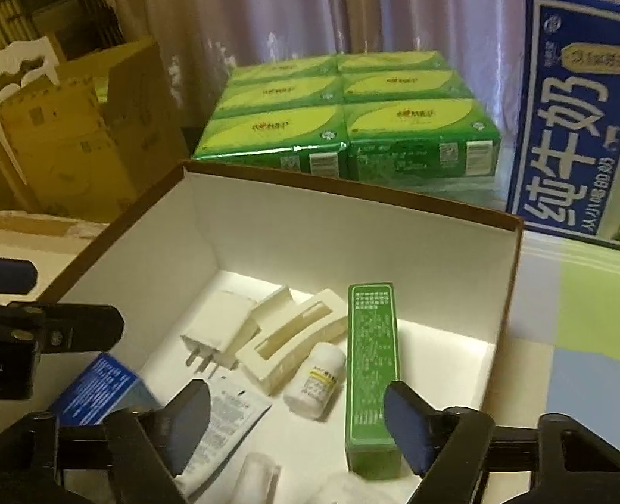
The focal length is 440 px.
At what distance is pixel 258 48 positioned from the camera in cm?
138.4

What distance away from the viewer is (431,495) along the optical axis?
0.061 meters

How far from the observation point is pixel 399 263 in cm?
29.1

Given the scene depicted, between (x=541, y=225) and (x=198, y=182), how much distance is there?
305mm

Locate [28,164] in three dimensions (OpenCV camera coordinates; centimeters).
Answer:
(-74.6, -24.7, 100.2)

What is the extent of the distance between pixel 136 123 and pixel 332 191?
2.629 feet

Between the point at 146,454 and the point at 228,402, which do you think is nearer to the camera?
the point at 146,454

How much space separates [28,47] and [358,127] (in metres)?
1.206

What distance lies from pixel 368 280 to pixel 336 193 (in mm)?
69

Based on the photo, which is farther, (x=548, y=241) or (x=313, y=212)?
(x=548, y=241)

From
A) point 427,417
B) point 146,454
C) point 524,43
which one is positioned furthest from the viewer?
point 524,43

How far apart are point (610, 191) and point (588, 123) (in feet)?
0.227

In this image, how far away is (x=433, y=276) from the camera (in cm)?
28.5

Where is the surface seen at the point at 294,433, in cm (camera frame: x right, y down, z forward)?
(-0.9, 11.5, 26.6)

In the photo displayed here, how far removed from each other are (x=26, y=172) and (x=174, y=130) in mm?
439

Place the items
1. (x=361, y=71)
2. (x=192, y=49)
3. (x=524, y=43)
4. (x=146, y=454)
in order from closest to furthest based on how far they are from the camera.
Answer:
(x=146, y=454) → (x=524, y=43) → (x=361, y=71) → (x=192, y=49)

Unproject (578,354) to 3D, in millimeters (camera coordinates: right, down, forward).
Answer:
(204, 74, 286)

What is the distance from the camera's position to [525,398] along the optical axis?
0.883 ft

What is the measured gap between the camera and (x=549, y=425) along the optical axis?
7.8 centimetres

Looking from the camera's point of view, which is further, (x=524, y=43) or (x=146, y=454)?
(x=524, y=43)

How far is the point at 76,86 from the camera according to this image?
812mm

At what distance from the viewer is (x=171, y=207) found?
0.311m

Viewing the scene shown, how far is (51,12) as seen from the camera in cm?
123.9
